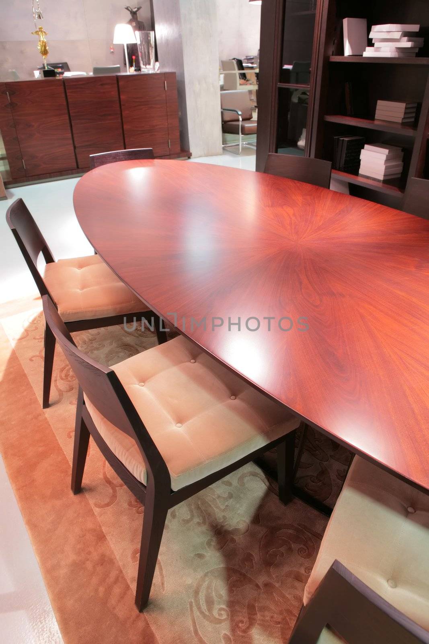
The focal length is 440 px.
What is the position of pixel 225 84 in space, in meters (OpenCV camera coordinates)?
(0.19, -3.91, 7.26)

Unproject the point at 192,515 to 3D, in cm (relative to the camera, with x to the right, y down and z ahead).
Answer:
(-7, 63, 143)

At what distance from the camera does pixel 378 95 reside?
119 inches

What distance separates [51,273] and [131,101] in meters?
4.24

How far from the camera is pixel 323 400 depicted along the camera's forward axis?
83 centimetres

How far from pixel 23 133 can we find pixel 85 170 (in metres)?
0.79

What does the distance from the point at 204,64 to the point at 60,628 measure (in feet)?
19.7

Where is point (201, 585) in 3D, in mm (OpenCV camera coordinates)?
(-36, 734, 1228)

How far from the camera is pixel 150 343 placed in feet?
7.52

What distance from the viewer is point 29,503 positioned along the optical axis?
1.48 m

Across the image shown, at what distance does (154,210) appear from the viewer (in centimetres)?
185

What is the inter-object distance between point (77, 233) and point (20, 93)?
212 centimetres

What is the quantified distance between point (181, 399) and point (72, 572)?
2.01 feet

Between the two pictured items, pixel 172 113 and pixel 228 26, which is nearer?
pixel 172 113

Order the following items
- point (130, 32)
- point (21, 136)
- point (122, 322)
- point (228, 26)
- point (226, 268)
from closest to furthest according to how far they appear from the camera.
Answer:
point (226, 268) → point (122, 322) → point (21, 136) → point (130, 32) → point (228, 26)

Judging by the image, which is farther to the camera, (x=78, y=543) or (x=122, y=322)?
(x=122, y=322)

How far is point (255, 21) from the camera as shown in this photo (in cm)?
920

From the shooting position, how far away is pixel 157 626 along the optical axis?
1.15 m

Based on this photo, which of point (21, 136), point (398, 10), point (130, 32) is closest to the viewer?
point (398, 10)

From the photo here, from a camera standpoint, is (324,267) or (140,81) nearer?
(324,267)

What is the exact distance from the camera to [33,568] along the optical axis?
4.24 ft

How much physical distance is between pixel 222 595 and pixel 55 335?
33.2 inches

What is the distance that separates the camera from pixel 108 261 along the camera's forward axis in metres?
1.41
